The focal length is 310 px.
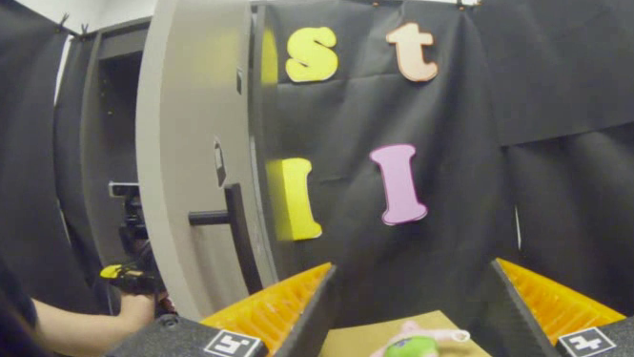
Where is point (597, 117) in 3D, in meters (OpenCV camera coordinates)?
(0.777, -0.182, 0.583)

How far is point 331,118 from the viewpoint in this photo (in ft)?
3.655

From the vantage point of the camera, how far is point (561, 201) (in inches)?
29.79

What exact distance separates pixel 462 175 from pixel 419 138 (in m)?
0.225

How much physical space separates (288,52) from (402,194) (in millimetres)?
771

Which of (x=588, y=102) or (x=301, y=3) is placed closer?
(x=588, y=102)

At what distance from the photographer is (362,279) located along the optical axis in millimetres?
1012

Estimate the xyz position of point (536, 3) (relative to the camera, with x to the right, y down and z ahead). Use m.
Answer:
(0.731, -0.711, 0.710)

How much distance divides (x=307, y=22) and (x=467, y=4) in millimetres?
784

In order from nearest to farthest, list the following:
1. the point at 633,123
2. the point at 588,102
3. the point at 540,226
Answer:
the point at 633,123 → the point at 588,102 → the point at 540,226

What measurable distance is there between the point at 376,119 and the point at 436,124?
0.229m

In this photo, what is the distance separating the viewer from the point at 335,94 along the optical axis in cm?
112.7

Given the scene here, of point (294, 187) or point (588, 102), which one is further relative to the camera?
point (294, 187)

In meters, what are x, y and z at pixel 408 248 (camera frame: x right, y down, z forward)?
(0.308, 0.285, 1.023)

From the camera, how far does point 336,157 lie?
108.5 centimetres

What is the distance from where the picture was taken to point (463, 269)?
0.997m

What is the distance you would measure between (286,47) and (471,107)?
0.803 m

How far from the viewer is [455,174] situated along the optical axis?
103.8 cm

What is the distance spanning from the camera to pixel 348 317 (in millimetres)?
994

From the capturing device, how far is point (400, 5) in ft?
3.805

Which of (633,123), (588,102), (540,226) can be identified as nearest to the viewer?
(633,123)

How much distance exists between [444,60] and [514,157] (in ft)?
1.763

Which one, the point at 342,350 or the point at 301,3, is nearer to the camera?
the point at 342,350
